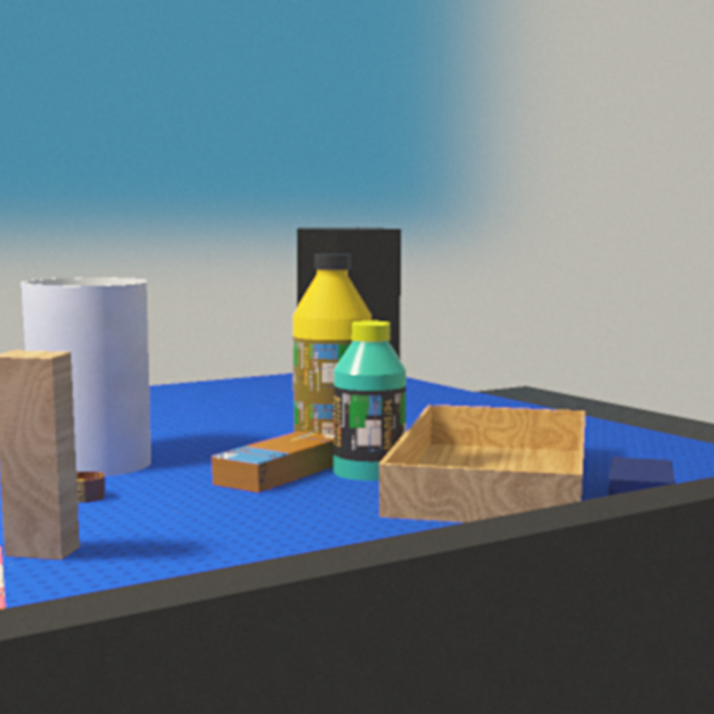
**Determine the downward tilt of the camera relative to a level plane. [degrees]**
8 degrees

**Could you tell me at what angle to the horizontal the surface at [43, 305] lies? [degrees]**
90 degrees

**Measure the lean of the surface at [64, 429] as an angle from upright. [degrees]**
0 degrees

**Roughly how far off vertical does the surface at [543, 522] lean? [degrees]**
89 degrees

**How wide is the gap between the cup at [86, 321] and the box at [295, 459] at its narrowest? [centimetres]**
8.2 cm

